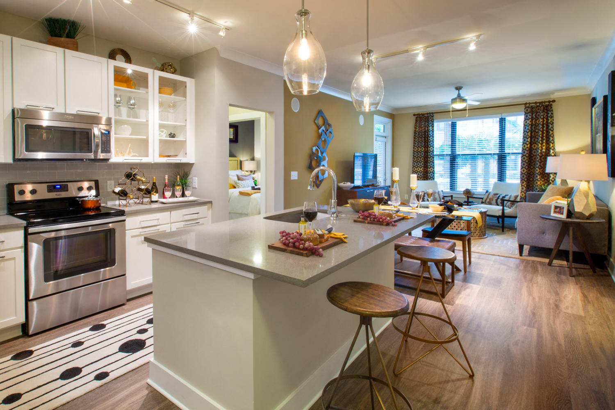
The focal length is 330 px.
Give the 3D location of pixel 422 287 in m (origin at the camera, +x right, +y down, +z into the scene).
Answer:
(1.21, 0.86, 3.51)

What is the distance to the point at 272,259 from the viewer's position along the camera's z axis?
1.40 metres

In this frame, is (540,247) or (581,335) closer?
(581,335)

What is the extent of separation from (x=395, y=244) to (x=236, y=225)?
2.02m

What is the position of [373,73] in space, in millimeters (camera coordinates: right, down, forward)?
(438, -871, 2213)

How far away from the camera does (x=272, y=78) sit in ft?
14.3

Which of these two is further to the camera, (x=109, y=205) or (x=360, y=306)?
(x=109, y=205)

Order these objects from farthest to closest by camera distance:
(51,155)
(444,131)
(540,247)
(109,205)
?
(444,131) > (540,247) > (109,205) > (51,155)

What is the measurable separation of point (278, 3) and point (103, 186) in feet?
8.12

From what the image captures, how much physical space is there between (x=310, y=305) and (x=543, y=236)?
4.12 meters

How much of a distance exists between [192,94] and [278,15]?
1509 mm

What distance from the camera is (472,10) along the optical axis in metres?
2.88

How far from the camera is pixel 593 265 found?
3.98m

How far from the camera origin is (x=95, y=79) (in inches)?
121

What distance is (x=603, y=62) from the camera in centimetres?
438

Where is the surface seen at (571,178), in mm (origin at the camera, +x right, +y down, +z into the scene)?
(3079, -309, 3906)

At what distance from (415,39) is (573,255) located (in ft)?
11.9

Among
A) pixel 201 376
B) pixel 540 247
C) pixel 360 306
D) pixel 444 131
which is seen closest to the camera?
pixel 360 306

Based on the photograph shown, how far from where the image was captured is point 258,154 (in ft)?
25.5

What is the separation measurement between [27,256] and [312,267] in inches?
94.2

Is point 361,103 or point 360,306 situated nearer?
point 360,306

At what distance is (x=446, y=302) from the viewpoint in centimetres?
316

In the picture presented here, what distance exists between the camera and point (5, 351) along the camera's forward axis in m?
2.31
